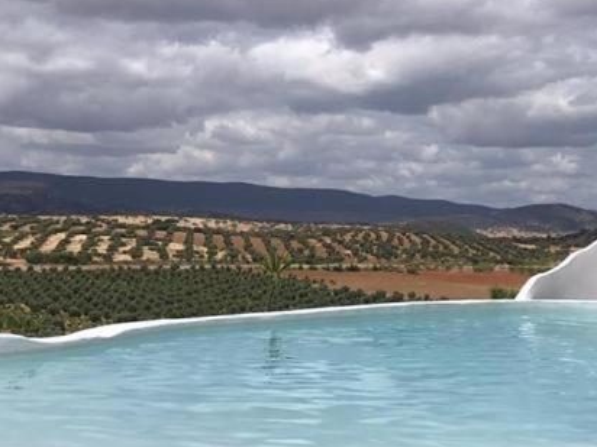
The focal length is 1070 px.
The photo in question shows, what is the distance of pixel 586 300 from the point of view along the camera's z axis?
2402cm

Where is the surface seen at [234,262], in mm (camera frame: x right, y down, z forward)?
(-2580, 1588, 43107)

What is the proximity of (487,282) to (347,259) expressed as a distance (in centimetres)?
1339

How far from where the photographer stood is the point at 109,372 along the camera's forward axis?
1309 cm

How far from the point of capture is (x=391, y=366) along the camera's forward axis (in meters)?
14.1

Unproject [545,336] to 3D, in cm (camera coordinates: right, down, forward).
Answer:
(420, 192, 1805)

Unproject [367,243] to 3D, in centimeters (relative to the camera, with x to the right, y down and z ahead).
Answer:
(389, 116, 6014)

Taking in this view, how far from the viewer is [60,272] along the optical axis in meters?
33.7

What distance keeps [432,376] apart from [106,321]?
1059 centimetres

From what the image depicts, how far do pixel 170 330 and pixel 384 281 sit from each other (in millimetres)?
19904

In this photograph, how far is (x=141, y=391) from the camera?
1167cm

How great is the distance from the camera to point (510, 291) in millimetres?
30792

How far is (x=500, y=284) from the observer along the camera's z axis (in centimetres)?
3642

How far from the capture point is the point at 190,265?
39.8m

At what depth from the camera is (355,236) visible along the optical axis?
6550 centimetres
